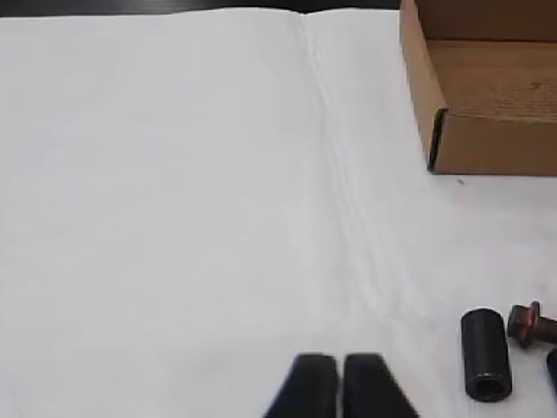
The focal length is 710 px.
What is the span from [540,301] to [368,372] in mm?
235

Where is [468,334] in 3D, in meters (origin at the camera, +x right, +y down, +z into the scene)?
(0.077, 0.051, 0.284)

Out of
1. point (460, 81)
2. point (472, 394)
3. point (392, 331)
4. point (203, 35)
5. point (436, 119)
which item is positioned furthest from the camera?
point (203, 35)

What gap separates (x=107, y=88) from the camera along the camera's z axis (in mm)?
445

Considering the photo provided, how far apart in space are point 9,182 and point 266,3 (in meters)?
0.249

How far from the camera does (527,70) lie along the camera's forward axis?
1.521ft

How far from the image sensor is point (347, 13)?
524mm

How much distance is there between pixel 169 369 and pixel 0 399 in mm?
63

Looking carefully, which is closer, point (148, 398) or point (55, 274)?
point (148, 398)

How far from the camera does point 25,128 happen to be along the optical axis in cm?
41.3

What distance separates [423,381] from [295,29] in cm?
30.0

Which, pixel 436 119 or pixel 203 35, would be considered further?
pixel 203 35

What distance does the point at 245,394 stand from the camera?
0.918 ft

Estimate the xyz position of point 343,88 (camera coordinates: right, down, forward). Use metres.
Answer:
(0.041, -0.076, 0.449)

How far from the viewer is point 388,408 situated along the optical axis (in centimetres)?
9.4

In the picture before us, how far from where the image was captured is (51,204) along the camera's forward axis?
365mm

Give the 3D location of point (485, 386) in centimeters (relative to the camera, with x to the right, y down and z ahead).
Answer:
(8.1, 7.0, 27.6)

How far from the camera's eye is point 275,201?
0.367 meters

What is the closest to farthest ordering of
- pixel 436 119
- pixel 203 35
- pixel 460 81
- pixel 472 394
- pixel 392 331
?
pixel 472 394
pixel 392 331
pixel 436 119
pixel 460 81
pixel 203 35

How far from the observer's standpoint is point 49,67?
463mm

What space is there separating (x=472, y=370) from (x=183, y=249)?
0.475 ft

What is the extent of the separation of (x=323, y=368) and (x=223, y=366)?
0.617ft

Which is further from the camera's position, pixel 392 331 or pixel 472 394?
pixel 392 331
